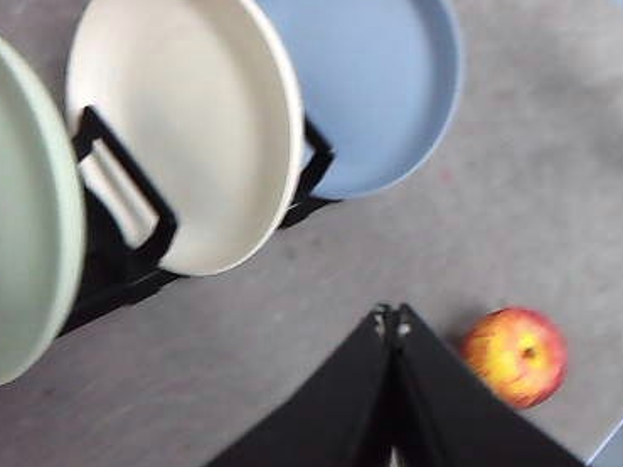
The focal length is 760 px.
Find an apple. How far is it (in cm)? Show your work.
Location: (516, 348)
Opposite edges: (483, 316), (554, 388)
Apparent span = sqrt((554 - 483)^2 + (388 - 316)^2) = 101 px
Physical span ≈ 7.1 cm
Distance from the camera = focal length * physical span / apparent span = 760 * 7.1 / 101 = 53.4 cm
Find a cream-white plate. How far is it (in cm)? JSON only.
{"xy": [182, 64], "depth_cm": 50.2}
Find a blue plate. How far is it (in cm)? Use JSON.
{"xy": [366, 24], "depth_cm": 59.7}
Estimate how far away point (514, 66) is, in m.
0.847
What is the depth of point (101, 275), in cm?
50.7
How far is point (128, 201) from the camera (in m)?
0.520
